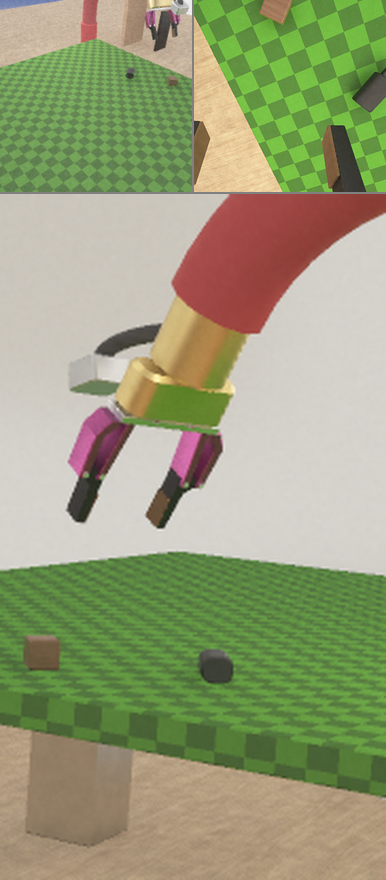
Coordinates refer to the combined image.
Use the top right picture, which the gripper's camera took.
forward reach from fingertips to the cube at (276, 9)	13 cm.
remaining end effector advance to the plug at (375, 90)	9 cm.
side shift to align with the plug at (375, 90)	Right: 11 cm.
